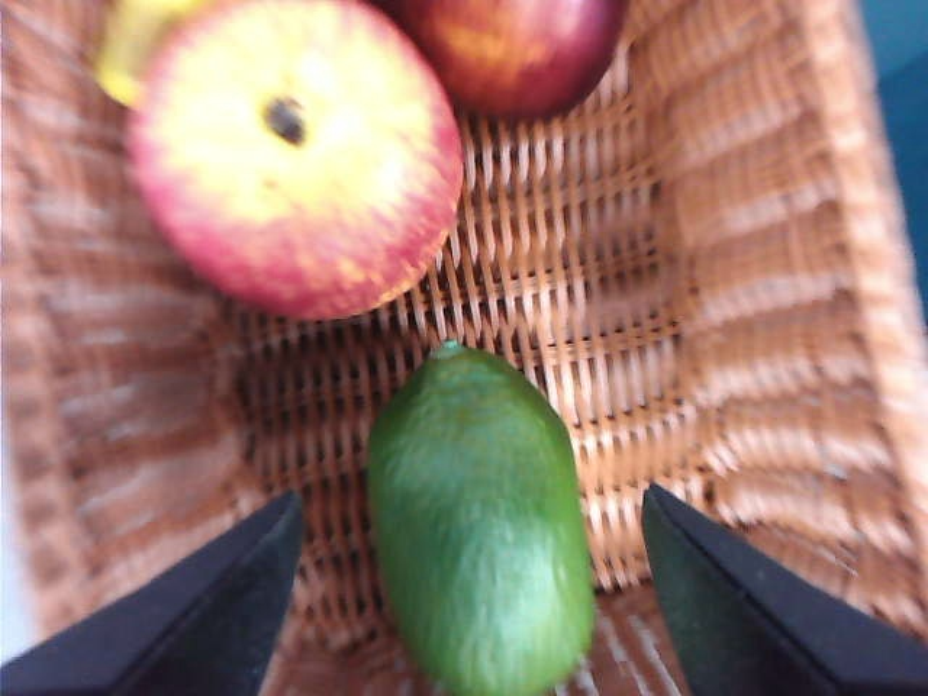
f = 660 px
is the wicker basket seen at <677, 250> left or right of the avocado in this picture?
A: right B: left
A
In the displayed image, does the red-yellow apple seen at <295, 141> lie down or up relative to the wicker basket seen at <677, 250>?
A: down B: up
B
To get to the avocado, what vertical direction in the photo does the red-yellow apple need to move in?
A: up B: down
B
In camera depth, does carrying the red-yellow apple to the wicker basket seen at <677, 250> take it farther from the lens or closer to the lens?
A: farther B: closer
A
